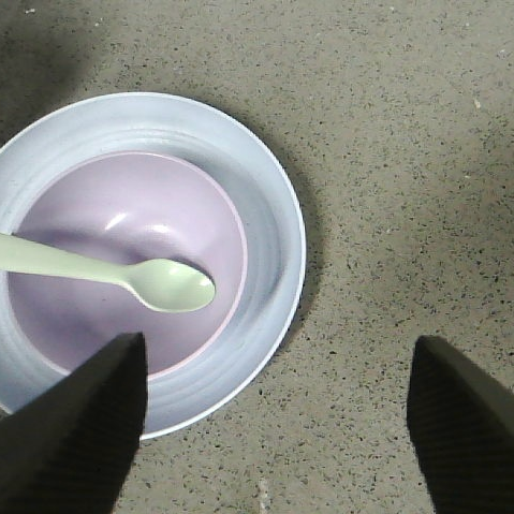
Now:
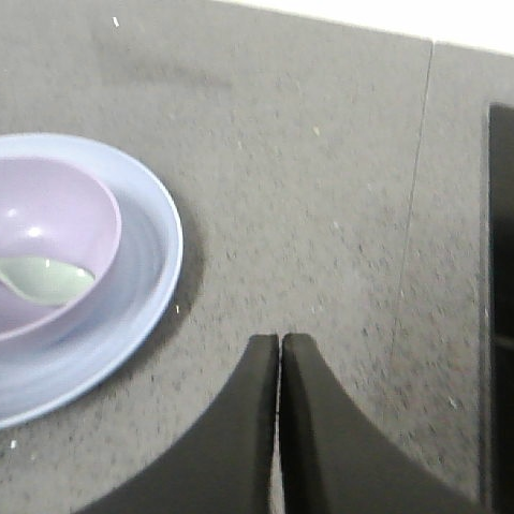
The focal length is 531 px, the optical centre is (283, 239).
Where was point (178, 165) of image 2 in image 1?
[311, 136]
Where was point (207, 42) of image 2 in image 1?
out of view
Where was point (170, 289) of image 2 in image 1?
[291, 321]
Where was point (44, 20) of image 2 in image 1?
out of view
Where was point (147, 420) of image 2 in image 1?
[258, 450]
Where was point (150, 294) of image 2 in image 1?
[271, 317]
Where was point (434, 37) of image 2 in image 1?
out of view
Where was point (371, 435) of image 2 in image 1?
on the gripper
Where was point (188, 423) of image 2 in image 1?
[295, 461]
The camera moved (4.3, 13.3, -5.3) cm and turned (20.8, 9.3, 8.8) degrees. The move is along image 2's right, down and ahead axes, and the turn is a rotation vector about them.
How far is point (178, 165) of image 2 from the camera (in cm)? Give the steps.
In image 1: (311, 136)
Lens distortion: small
Without the rotation = (311, 136) rotated by (-20.8, -9.3, -8.8) degrees = (223, 334)
Parallax in y = 334 − 165 = 169 px
Pixels from centre = 334 − 239 = 95 px
Depth = (focal length × move down − pixels from centre × move ahead) / parallax = (531 × 13.3 − 95 × (-5.3)) / 169 = (7062.3 − (-503.5)) / 169 = 7565.8 / 169 = 44.8 cm
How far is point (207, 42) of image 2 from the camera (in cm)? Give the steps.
In image 1: out of view, so can't triangulate
Depth by eye ≈ 58.7 cm
